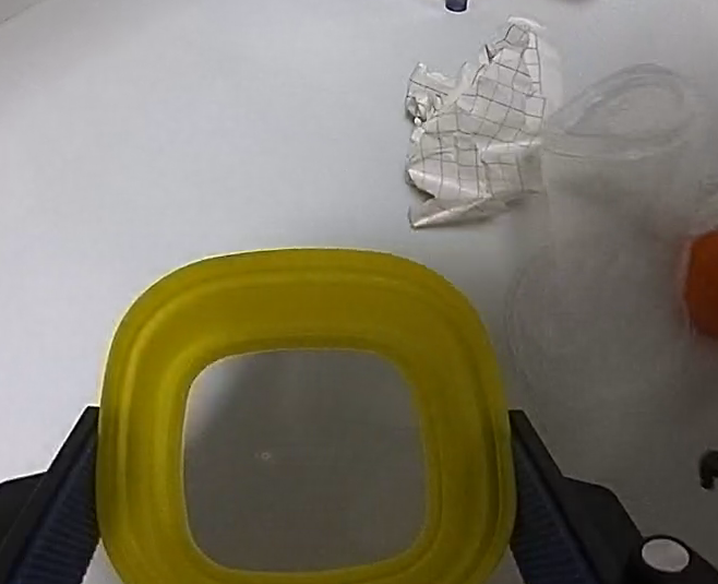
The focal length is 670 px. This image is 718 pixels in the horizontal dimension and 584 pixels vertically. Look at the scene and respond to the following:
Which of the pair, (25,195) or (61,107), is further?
(61,107)

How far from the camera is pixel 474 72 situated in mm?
220

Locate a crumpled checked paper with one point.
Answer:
[478,139]

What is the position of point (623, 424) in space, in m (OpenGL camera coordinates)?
(0.085, -0.043, -0.201)

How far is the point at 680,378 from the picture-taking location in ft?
0.69

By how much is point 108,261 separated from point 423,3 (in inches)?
8.97

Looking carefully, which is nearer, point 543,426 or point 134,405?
point 134,405

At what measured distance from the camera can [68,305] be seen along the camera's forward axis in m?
0.22

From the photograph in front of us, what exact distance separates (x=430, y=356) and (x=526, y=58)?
5.53 inches

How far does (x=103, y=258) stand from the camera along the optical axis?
0.776 feet

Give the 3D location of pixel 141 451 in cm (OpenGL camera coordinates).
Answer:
(-3.7, -2.8, -10.9)

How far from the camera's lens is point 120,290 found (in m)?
0.23

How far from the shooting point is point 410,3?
34.7cm

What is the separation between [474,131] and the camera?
0.728 feet

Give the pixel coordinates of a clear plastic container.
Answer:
[607,205]

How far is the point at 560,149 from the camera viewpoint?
0.889ft

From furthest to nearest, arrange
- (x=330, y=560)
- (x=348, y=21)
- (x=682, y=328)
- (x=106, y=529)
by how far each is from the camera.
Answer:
(x=348, y=21) > (x=682, y=328) > (x=330, y=560) > (x=106, y=529)

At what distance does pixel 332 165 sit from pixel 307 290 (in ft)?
0.49

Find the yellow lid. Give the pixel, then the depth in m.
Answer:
(304, 445), 0.196 m

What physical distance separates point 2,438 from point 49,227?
9.1cm
